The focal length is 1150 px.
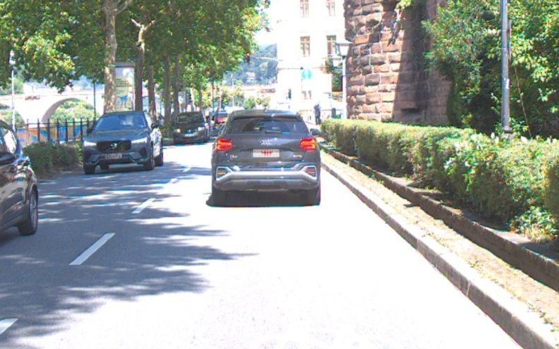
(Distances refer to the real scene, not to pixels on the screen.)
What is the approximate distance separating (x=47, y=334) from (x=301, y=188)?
1003 cm

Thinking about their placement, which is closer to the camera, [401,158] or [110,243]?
[110,243]

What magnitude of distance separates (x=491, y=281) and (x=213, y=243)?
4822 mm

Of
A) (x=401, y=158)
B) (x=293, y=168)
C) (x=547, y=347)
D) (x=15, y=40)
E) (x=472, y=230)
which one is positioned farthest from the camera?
(x=15, y=40)

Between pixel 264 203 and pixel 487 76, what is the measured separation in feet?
32.5

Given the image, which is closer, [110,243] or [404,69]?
[110,243]

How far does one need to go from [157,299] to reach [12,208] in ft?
15.5

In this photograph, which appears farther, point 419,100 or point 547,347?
point 419,100

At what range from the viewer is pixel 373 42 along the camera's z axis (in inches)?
2031

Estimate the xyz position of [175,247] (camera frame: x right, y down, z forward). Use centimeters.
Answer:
(-118, 78, 1304)

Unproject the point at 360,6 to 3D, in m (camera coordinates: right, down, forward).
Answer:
(3.72, -7.37, 52.18)

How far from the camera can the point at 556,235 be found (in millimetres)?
10311

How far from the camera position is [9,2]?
49.0 m

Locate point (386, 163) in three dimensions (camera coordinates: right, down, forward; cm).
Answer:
(222, -22, 2365)

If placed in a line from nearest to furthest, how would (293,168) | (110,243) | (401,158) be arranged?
(110,243) → (293,168) → (401,158)

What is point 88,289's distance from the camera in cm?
1006

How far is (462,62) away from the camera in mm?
33734

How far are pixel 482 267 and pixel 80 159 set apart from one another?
28.7 meters

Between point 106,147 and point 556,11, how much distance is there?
13022 mm

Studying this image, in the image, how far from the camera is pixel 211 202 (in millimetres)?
19212

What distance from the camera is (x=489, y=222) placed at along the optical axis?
38.7 feet

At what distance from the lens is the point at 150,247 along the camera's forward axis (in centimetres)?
1307

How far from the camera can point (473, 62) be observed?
3312 cm
